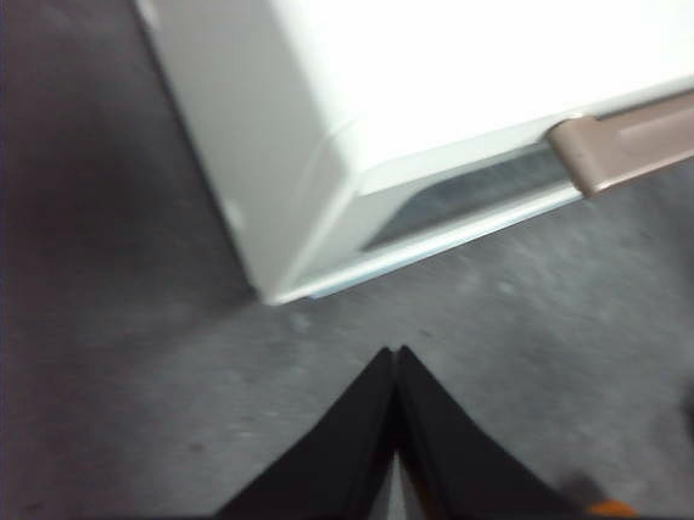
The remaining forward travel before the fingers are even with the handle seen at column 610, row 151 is 80mm.
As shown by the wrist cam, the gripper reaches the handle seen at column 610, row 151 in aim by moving up.
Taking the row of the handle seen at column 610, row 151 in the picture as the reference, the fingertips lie below it.
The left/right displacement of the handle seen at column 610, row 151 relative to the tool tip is 72mm right.
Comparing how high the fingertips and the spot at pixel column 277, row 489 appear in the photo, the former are higher.
